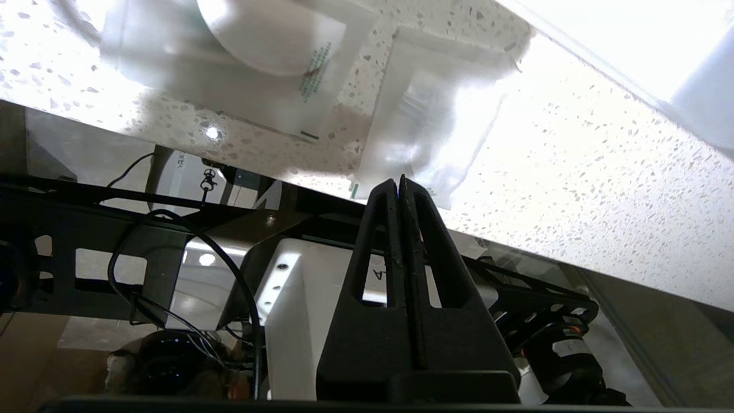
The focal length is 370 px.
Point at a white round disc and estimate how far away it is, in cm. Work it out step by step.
Location: (264, 34)
Edges: (215, 38), (343, 38)
Span in the image = 343 - 215 = 128 px
Real span ≈ 5.4 cm
Depth = focal length * real span / span in the image = 370 * 5.4 / 128 = 15.6 cm
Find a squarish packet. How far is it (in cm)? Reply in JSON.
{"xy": [229, 69], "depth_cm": 16.5}
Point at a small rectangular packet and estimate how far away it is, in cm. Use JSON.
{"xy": [430, 120], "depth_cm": 20.1}
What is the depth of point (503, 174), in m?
0.253
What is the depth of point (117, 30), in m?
0.149
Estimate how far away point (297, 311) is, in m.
0.340
